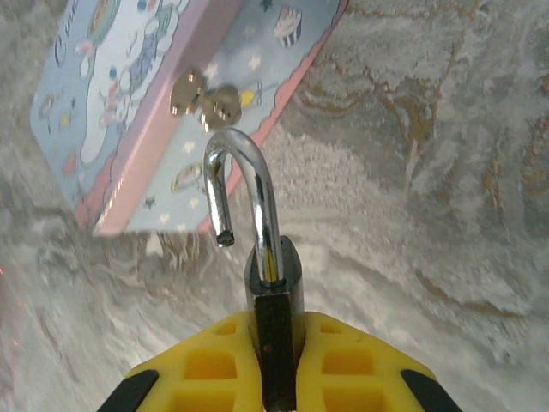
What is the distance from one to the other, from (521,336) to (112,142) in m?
0.185

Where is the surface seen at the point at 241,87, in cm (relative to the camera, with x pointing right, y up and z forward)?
(-1.7, 5.7, 16.2)

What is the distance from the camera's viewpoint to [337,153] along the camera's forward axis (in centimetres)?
16.9

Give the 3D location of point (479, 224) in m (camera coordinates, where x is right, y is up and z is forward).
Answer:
(0.080, -0.007, 0.130)

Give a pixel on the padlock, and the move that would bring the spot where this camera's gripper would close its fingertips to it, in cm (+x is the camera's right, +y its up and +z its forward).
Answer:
[274,300], offset (-0.1, 1.5, -2.2)

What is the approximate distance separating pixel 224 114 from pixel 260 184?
3.84 inches

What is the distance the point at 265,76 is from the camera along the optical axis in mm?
169

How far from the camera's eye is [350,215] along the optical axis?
16.2 centimetres

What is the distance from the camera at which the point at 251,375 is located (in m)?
0.064

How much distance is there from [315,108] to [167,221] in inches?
4.06

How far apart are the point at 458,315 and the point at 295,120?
0.122 meters

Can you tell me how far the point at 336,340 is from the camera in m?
0.075

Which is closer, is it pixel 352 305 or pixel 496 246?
pixel 496 246

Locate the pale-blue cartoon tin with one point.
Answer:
[129,103]

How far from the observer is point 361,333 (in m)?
0.079

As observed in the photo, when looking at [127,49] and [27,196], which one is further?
[27,196]

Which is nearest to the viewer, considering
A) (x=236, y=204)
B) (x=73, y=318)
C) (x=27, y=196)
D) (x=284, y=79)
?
(x=284, y=79)

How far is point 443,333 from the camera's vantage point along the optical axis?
0.441 feet

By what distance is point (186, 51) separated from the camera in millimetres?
131
